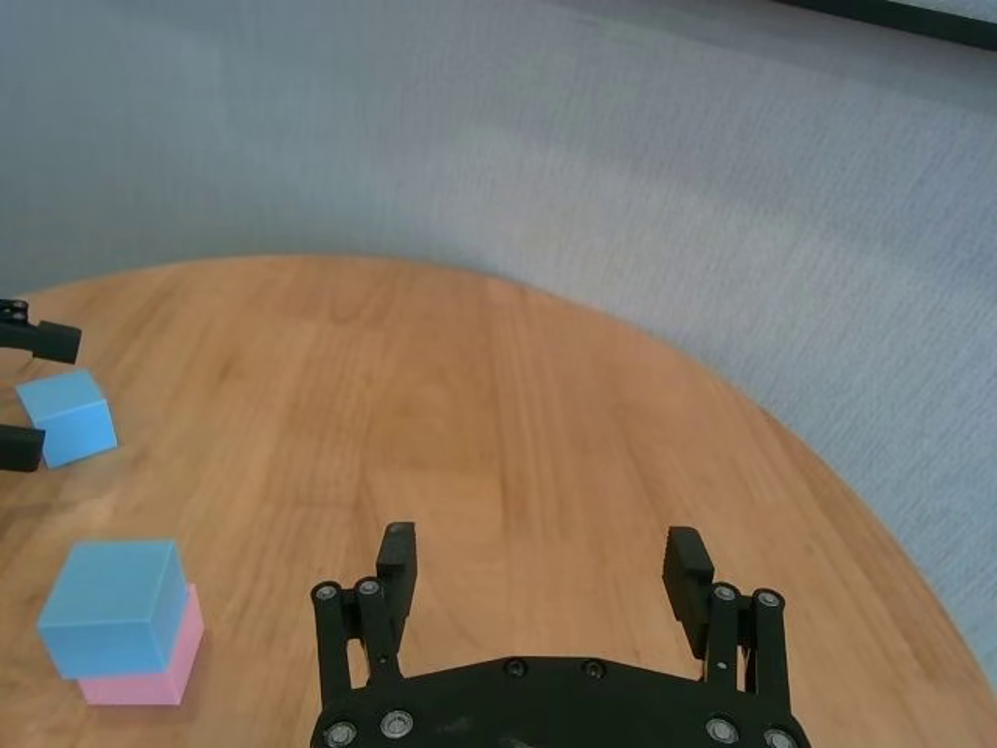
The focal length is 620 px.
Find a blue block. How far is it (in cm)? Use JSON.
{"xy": [112, 614], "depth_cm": 18.0}
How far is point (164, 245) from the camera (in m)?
0.71
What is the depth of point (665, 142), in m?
0.43
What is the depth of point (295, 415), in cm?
35.0
